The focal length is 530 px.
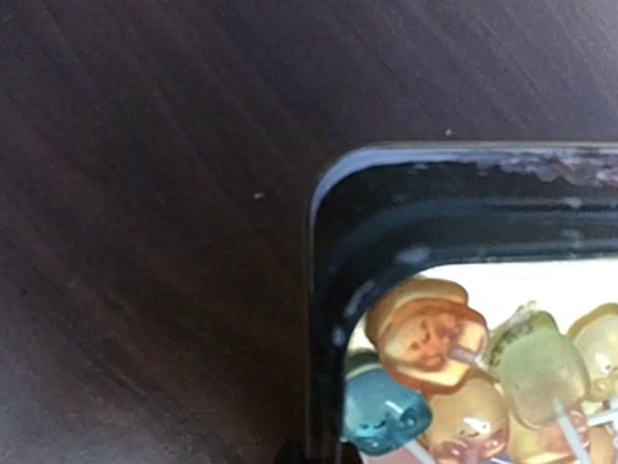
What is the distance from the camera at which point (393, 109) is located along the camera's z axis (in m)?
0.199

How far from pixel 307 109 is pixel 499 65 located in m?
0.103

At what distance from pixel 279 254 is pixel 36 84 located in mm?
97

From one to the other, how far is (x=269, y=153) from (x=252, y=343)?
64 millimetres

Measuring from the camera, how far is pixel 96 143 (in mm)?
155

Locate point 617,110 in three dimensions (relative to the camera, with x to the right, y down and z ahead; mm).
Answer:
(177, -67, 263)

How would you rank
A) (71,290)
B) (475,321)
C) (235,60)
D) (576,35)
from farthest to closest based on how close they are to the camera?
(576,35)
(235,60)
(71,290)
(475,321)

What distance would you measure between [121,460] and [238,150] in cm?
10.9

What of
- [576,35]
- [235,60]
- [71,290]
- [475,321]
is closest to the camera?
[475,321]

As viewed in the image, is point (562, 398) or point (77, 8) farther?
point (77, 8)

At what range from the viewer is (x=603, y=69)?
0.857 feet

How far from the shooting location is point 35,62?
0.484ft

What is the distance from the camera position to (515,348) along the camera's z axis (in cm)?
11.5

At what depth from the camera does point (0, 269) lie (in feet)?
0.464

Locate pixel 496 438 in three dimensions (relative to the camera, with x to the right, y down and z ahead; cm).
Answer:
(4.6, 5.2, 12.0)

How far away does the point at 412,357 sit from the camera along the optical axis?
11.2 cm

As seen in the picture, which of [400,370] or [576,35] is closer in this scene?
[400,370]

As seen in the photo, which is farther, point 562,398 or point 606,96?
point 606,96

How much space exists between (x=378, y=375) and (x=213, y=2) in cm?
13.6

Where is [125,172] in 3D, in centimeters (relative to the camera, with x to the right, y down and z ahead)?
(-5.8, -1.8, 15.8)

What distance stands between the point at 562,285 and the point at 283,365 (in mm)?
96

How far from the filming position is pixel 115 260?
156 mm

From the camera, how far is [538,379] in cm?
11.7
